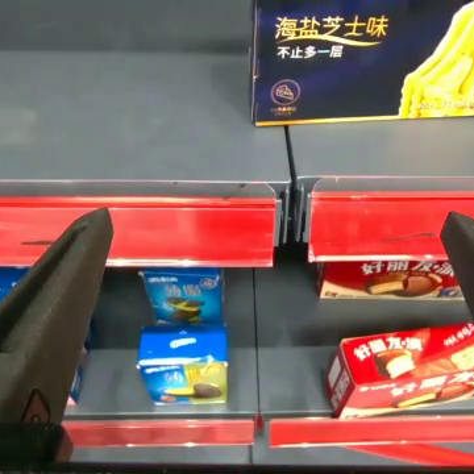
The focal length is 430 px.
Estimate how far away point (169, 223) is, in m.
0.228
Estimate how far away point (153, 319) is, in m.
0.614
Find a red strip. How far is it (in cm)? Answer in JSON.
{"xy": [378, 224], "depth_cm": 23.1}
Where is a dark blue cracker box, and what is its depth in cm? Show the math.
Pixel: (182, 360)
Edge pixels: (138, 366), (227, 363)
Apparent span = √((227 - 138)² + (366 - 363)²) = 89 px
Physical span ≈ 9.3 cm
Distance = focal length × physical span / apparent span = 430 × 9.3 / 89 = 44.9 cm
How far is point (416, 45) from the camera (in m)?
0.228
